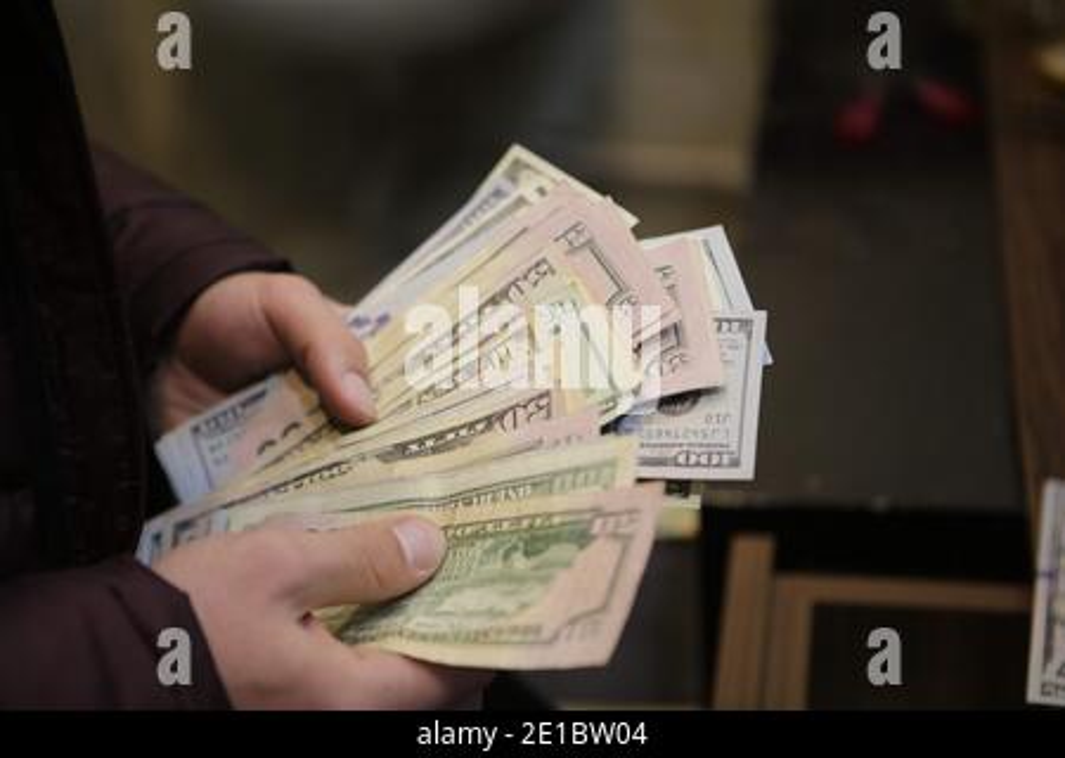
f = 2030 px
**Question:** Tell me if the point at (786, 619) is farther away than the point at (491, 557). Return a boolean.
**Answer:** true

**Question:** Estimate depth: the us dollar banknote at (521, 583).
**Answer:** 75.3 cm

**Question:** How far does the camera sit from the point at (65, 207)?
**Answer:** 75.4 cm

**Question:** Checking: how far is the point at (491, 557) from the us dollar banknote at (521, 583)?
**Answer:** 2.4 cm

